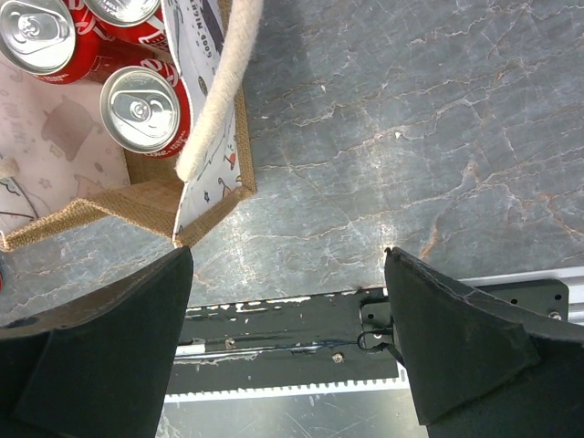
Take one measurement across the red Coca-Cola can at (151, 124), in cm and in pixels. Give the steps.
Real size ≈ 5.9 cm
Opposite edges: (129, 67), (164, 157)
Size in the image = √((164 − 129)² + (157 − 67)²) = 97 px
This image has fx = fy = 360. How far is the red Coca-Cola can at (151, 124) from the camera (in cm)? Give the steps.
Distance from the camera = focal length × real size / size in the image = 360 × 5.9 / 97 = 21.9 cm
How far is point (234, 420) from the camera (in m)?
0.442
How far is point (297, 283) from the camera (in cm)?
37.9
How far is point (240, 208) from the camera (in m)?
0.361
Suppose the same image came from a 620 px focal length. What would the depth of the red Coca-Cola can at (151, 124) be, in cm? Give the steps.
Distance from the camera = focal length × real size / size in the image = 620 × 5.9 / 97 = 37.7 cm
